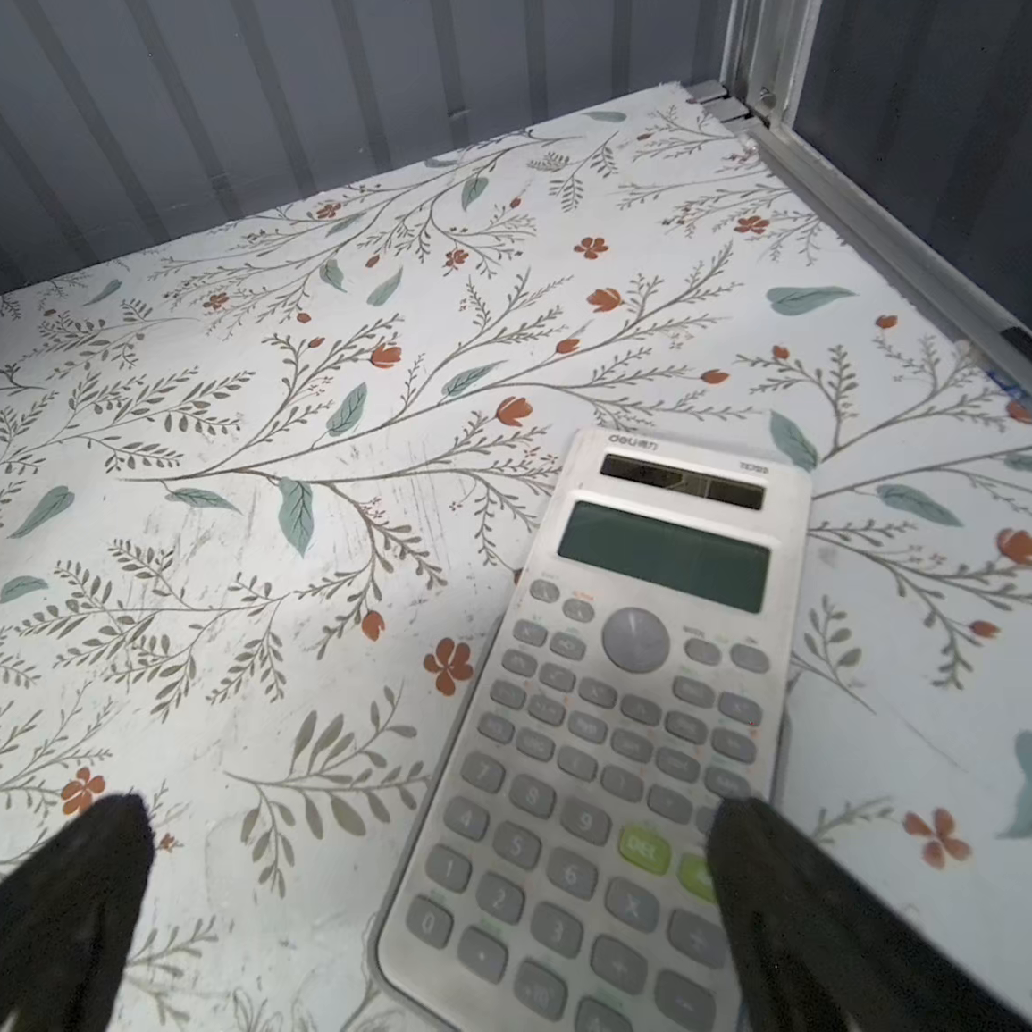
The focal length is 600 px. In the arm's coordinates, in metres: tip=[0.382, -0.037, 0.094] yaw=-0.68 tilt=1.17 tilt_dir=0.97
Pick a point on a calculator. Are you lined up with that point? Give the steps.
Calculator: pixel (547, 918)
Going straight down, the gripper lands at: (493, 899)
Offset right in the image ≈ 0.013 m
Offset up in the image ≈ -0.004 m
Image right, in the arm's axes = (cos(yaw), sin(yaw)) = (cos(-0.68), sin(-0.68)) = (0.778, -0.629)
Image up, in the arm's axes = (-sin(yaw), cos(yaw)) = (0.629, 0.778)
Move = offset right × image right + offset up × image up = 0.013 × (0.778, -0.629) + (-0.004) × (0.629, 0.778) = (0.008, -0.011) m
New position = tip + move = (0.382, -0.037) + (0.008, -0.011) = (0.390, -0.048) m
Distance to move = √(0.008² + (-0.011)²) = 0.014 m
Lined up (within 0.02 m)? 0.014 < 0.02, so yes
